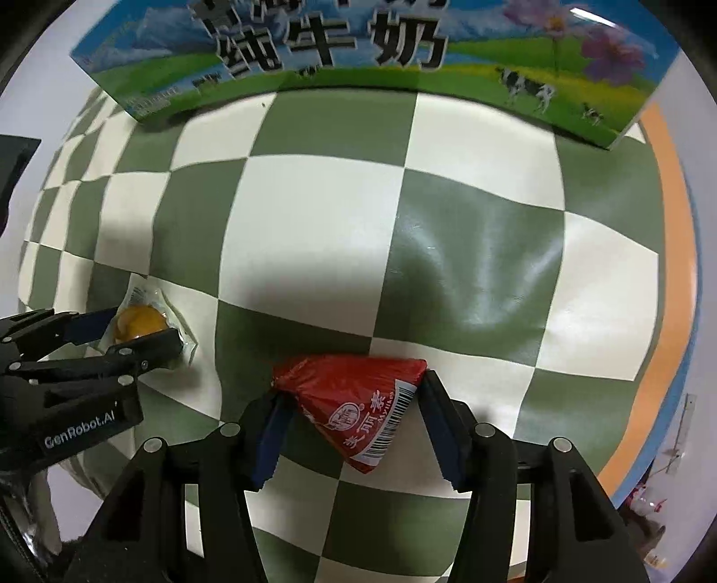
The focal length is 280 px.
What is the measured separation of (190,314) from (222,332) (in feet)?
0.075

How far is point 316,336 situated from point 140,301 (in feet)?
0.356

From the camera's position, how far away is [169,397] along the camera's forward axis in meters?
0.126

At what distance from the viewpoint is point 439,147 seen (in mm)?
116

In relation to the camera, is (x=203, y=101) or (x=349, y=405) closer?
(x=349, y=405)

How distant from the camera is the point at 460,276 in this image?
112 millimetres

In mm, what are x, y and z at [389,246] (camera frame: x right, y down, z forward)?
(14, -24, 115)

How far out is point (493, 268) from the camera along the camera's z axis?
112 mm

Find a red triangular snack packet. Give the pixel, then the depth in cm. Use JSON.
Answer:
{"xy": [359, 395], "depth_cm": 9.5}

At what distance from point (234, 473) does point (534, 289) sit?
0.135 m

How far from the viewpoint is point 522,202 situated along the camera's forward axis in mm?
112

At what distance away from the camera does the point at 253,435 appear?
0.070 metres

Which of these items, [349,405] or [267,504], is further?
[267,504]

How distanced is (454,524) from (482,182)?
17.7 centimetres

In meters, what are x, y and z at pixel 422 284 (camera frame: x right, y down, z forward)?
(0.027, -0.008, 0.113)

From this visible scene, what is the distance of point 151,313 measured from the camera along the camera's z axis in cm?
12.0

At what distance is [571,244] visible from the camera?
106mm
